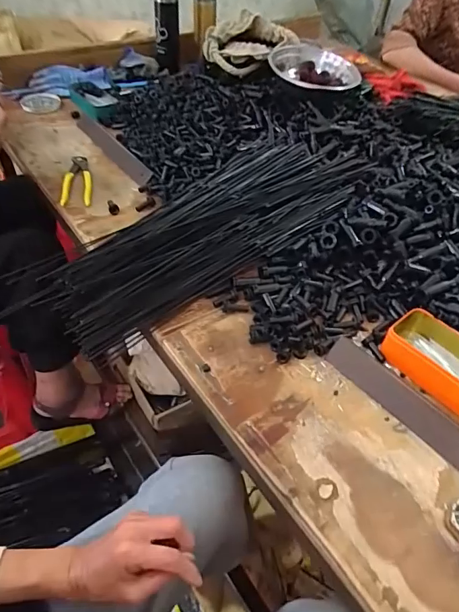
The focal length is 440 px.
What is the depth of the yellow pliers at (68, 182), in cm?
85.3
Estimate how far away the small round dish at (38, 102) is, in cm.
109.2
